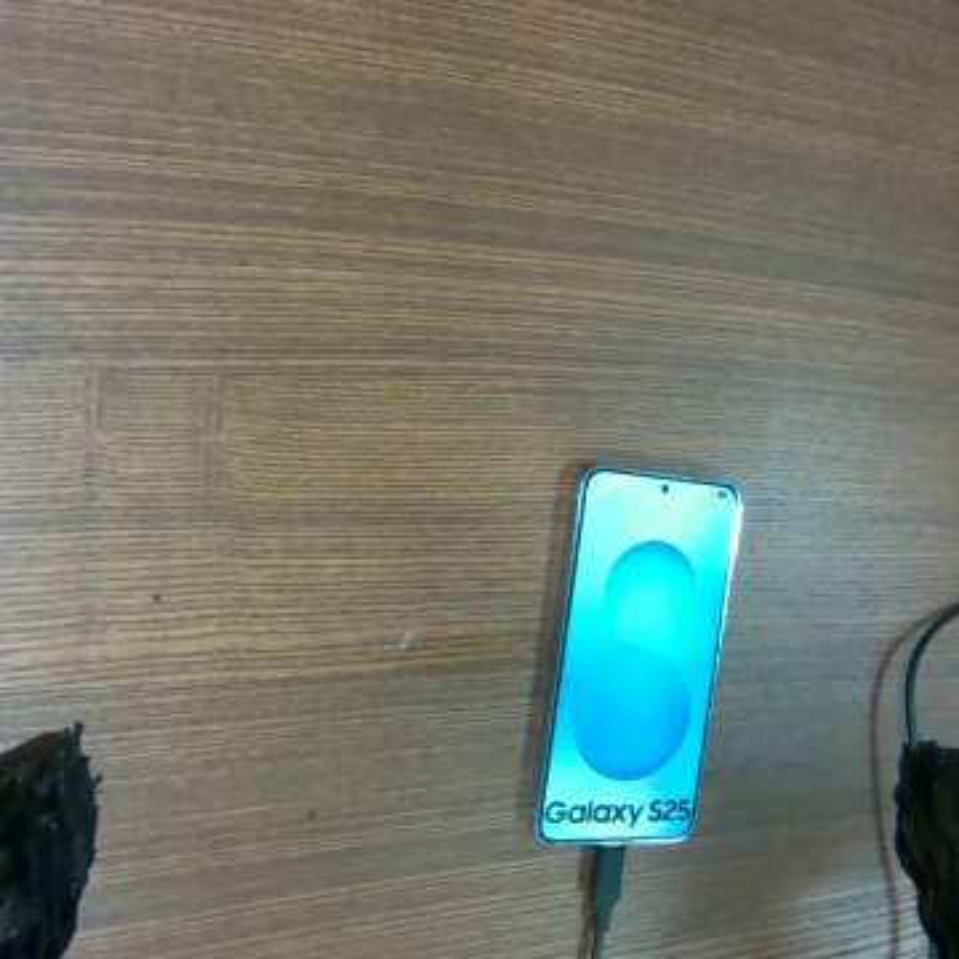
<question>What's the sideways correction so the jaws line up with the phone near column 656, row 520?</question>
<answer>5.6 centimeters to the right</answer>
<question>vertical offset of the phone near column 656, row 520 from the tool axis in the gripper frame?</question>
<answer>8.9 centimeters down</answer>
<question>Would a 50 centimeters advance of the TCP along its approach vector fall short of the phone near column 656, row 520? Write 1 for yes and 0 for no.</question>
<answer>0</answer>
